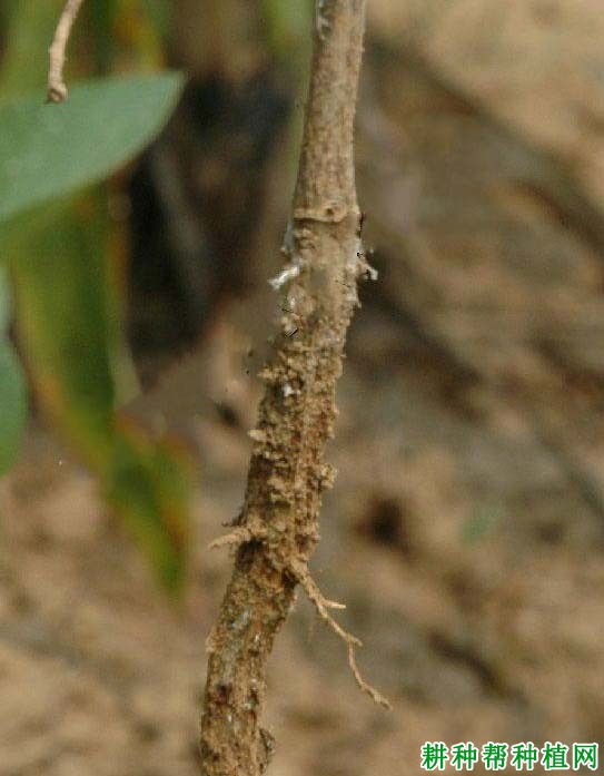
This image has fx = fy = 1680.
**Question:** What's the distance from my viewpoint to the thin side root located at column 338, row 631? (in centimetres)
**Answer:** Approximately 21.9cm.

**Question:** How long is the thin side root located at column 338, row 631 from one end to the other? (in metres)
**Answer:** About 0.022m, I think.

